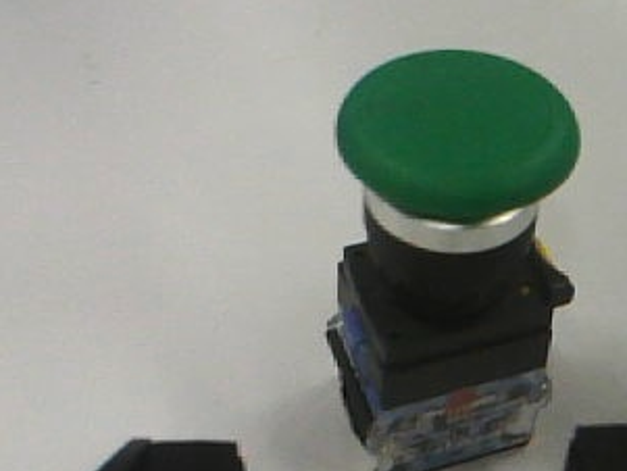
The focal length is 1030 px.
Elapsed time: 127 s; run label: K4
the depth at pixel (536, 65)? Reply in plain English. Its depth is about 31.1 cm.
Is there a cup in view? No, there is no cup in view.
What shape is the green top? The green top is round and slightly domed, like a mushroom cap.
How far is pixel (307, 255) from pixel (436, 36)? Reply in plain English. The distance is about 10.6 cm.
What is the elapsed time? The elapsed time is 127 s.
Between pixel (315, 242) and pixel (582, 380), which is nearer the lens? Reply in plain English. That would be pixel (582, 380).
Note to self: check how much farther pixel (394, 46) is from the camera than the green button at (453, 280). Reply in plain English. About 15.9 cm.
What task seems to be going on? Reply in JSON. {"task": "reaching toward a push button, likely to press it or pick it up"}
